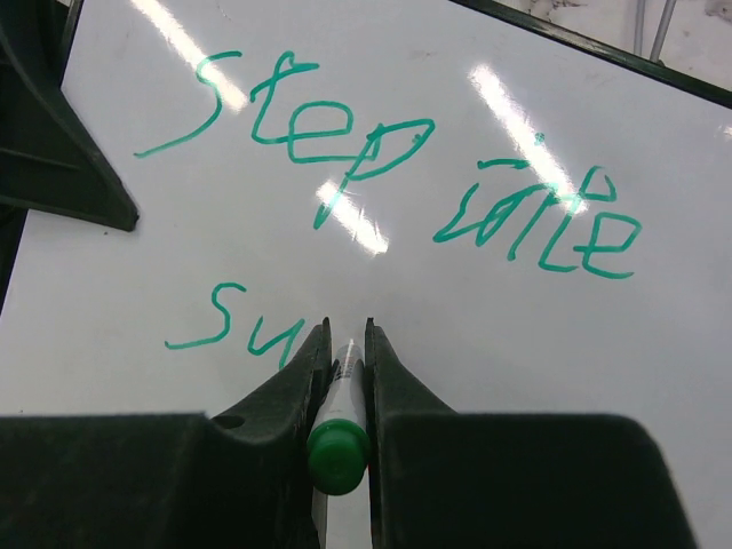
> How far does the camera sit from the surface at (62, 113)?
The camera is 0.207 meters from the surface at (62, 113).
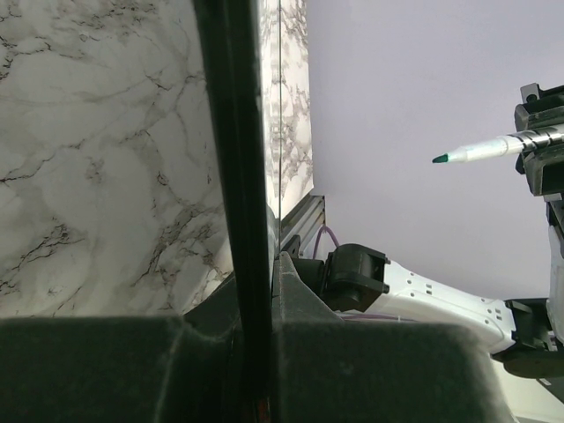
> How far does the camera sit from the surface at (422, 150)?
The camera is 0.684 meters from the surface at (422, 150).
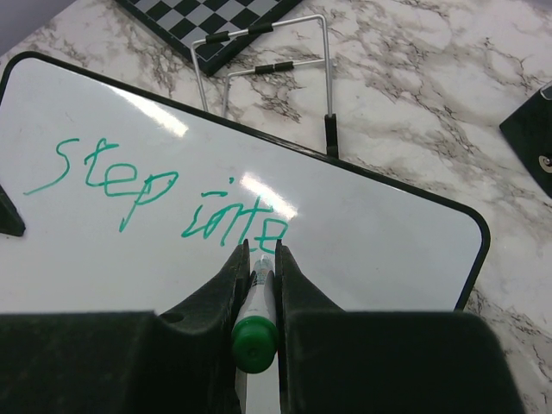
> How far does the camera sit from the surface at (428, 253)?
The camera is 0.251 meters from the surface at (428, 253).
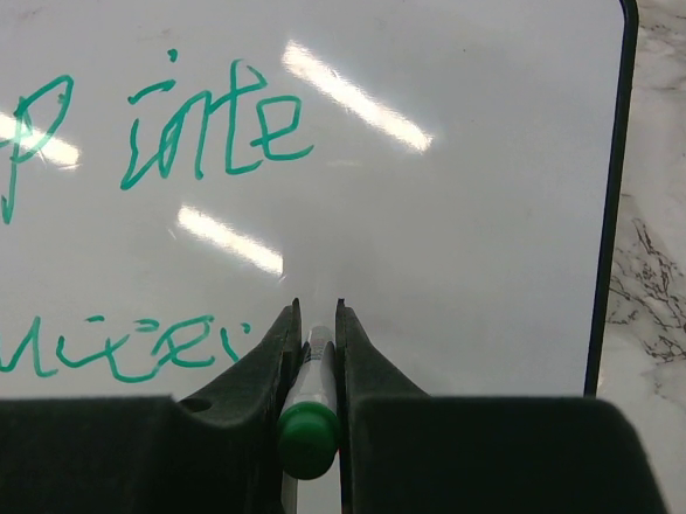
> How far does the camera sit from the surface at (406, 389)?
The camera is 0.084 meters from the surface at (406, 389).
